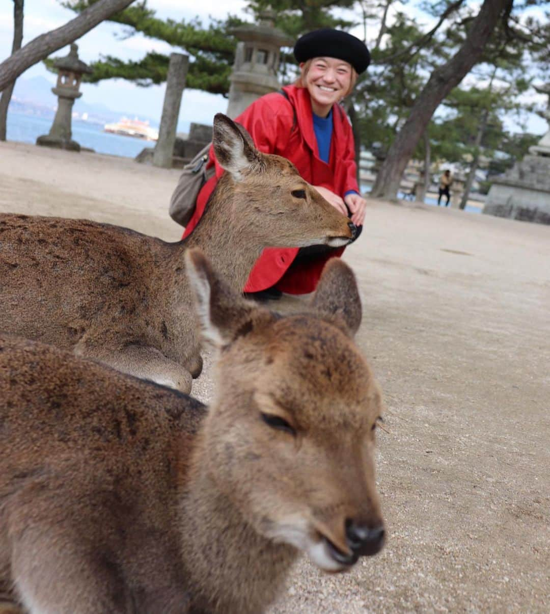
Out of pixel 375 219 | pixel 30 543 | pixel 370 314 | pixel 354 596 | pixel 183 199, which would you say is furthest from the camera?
pixel 375 219

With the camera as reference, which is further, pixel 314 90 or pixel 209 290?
pixel 314 90

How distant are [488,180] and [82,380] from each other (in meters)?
44.3

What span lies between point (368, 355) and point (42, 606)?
3.40 m

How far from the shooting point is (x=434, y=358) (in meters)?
5.24

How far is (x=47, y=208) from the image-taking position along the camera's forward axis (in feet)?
25.2

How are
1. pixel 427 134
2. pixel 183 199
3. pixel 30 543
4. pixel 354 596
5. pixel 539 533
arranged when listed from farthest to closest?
pixel 427 134
pixel 183 199
pixel 539 533
pixel 354 596
pixel 30 543

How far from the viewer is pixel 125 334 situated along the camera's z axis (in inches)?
133

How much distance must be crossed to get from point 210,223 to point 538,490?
6.85ft

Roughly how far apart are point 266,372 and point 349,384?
0.64 feet

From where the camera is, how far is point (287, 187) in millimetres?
4086

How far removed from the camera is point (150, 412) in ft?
6.74

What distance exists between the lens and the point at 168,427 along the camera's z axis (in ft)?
6.76

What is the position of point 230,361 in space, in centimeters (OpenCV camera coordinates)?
(-11, 14, 192)

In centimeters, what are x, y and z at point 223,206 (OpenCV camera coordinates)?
(-28, -54, 402)

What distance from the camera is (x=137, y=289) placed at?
351 cm

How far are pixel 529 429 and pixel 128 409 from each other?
2801 mm

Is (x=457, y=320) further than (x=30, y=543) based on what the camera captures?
Yes

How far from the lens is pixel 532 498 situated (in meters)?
3.21

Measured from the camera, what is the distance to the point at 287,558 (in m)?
1.88

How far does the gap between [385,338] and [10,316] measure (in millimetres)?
3074

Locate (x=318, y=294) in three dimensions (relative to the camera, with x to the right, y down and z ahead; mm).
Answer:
(128, -38, 2232)

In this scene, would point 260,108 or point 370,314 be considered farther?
point 370,314
